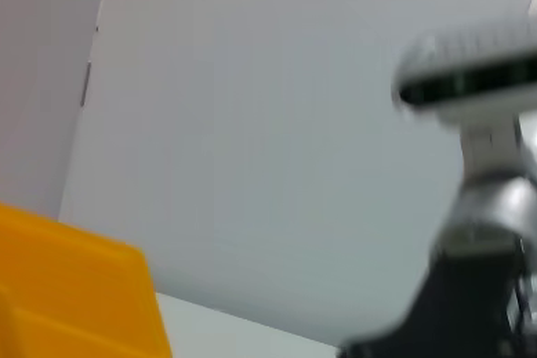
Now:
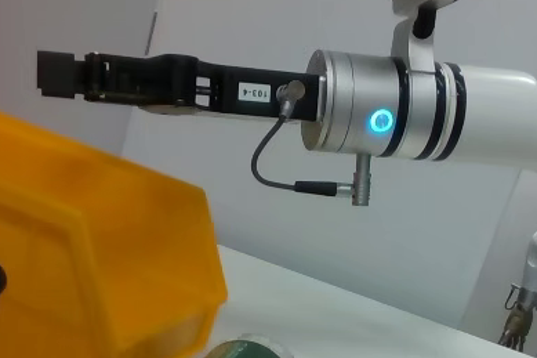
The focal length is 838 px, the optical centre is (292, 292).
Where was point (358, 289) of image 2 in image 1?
[310, 333]
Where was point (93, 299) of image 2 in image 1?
out of view
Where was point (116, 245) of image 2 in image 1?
[52, 311]
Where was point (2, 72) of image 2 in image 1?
out of view
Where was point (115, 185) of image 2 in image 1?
[48, 249]
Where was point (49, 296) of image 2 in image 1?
out of view
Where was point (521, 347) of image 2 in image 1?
out of view
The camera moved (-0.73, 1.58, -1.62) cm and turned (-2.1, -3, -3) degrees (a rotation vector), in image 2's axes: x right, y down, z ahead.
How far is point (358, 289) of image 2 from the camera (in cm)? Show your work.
Same point in image 1: (310, 333)
Lens distortion: small
Without the rotation = (310, 333) rotated by (2.1, 3, 3) degrees = (353, 304)
Shift in y = 304 - 289 = 15 px
Pixels from centre = 304 - 292 = 12 px
Depth = (focal length * move down - pixels from centre * move ahead) / shift = (838 * 1.58 - 12 * (-1.62)) / 15 = (1324.04 - (-19.44)) / 15 = 1343.48 / 15 = 89.6 cm
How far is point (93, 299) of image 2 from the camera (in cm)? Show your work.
Same point in image 1: out of view, so can't triangulate
Estimated depth: about 41.3 cm
